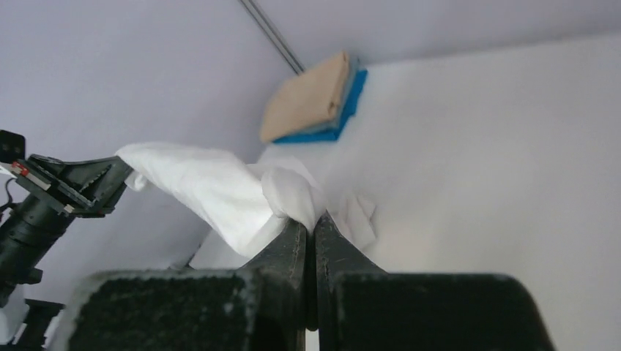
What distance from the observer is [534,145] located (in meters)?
0.48

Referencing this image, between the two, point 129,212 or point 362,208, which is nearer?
point 362,208

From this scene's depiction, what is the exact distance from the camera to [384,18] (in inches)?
29.14

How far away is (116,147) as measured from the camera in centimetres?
74.6

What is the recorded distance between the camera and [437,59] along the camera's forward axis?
72.8 centimetres

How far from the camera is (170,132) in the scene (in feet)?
2.72

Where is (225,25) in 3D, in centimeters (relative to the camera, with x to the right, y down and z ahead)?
(-25.1, -43.4, 89.5)

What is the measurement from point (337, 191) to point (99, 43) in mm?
622

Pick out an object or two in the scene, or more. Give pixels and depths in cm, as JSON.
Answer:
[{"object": "white t-shirt", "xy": [212, 186], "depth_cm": 21.3}]

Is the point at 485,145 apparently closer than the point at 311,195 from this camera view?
No

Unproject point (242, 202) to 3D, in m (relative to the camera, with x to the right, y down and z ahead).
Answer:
(-0.043, 0.015, 0.191)

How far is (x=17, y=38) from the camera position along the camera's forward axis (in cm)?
60.6

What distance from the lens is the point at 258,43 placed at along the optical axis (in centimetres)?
97.9

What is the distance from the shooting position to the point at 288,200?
131 millimetres

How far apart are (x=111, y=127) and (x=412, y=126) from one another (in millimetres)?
685

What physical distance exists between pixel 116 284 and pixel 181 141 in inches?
35.11

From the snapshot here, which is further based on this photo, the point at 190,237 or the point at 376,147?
the point at 190,237

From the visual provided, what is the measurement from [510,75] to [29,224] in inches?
30.62
